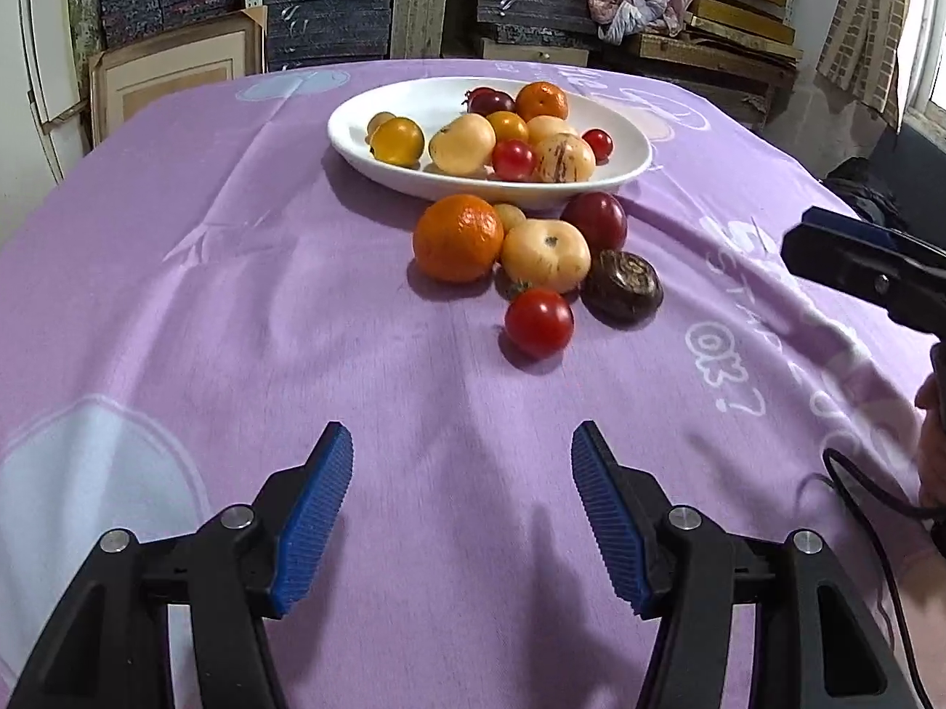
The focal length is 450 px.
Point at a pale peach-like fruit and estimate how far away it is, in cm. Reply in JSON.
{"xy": [545, 256], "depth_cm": 21.2}
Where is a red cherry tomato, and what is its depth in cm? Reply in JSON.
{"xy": [539, 321], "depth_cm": 18.7}
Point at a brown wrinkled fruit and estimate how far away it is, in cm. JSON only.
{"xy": [623, 276], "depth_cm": 21.3}
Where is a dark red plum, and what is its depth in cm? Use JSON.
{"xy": [593, 221], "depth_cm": 23.7}
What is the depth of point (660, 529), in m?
0.073
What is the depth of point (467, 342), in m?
0.206
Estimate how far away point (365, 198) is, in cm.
29.6
